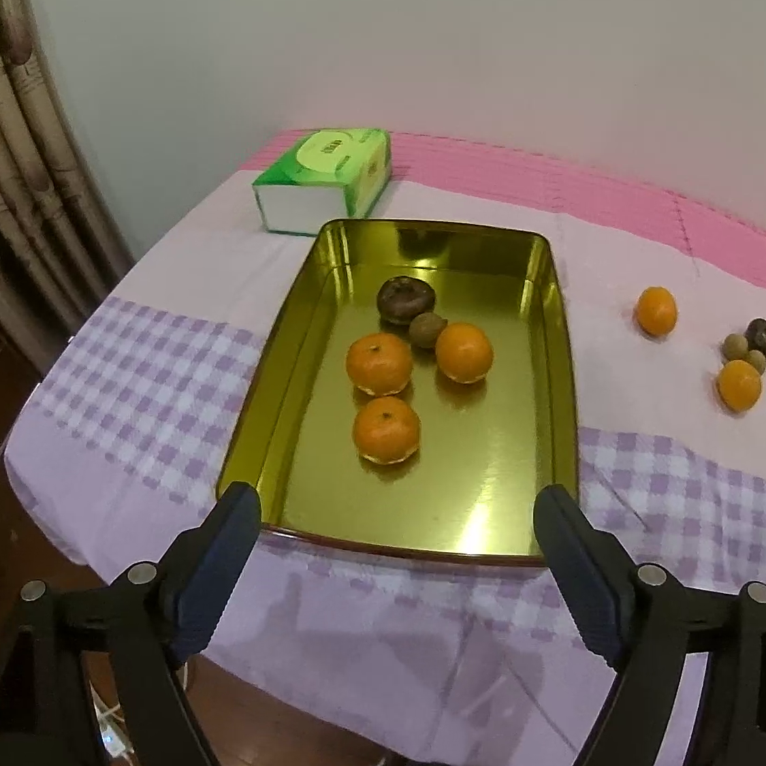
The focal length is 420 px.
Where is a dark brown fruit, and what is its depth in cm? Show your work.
Position in the image: (402, 299)
Endpoints: (378, 292), (432, 309)
Span in pixels = sqrt((432 - 378)^2 + (309 - 292)^2) = 57 px
True span ≈ 4.1 cm
Distance = focal length * true span / span in pixels = 420 * 4.1 / 57 = 30.2 cm
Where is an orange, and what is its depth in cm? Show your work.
Position in the image: (387, 428)
Endpoints: (386, 397), (386, 464)
Span in pixels = 464 - 397 = 67 px
True span ≈ 3.8 cm
Distance = focal length * true span / span in pixels = 420 * 3.8 / 67 = 23.8 cm
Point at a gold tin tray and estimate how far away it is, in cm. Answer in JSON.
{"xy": [497, 440], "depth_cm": 25.3}
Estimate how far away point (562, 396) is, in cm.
23.6
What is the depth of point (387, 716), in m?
0.163
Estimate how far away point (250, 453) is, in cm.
22.6
